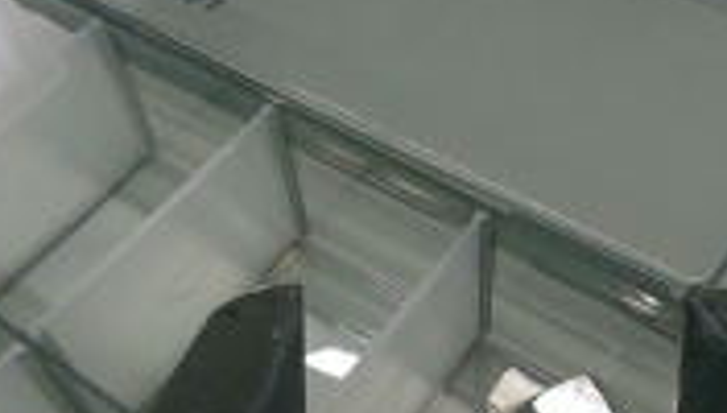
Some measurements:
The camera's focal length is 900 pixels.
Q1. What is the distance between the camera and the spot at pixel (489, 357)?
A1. roughly 183 millimeters

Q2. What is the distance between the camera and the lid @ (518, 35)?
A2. roughly 242 millimeters

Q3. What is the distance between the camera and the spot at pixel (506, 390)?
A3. roughly 178 millimeters

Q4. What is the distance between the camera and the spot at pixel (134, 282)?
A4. roughly 164 millimeters

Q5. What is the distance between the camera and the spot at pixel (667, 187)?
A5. roughly 203 millimeters

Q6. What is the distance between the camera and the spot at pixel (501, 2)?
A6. roughly 251 millimeters

